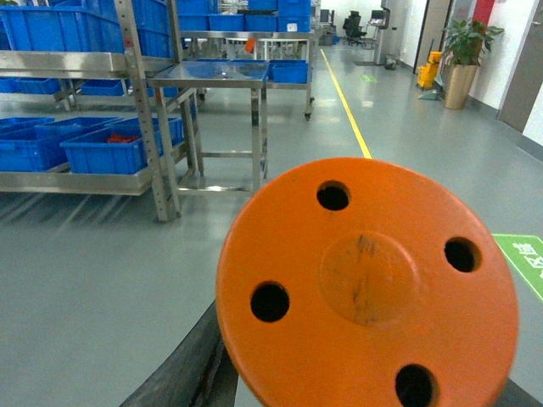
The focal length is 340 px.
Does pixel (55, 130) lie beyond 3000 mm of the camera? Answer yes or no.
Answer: No
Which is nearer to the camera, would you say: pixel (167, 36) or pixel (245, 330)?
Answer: pixel (245, 330)
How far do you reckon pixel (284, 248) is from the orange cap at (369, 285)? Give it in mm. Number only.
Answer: 21
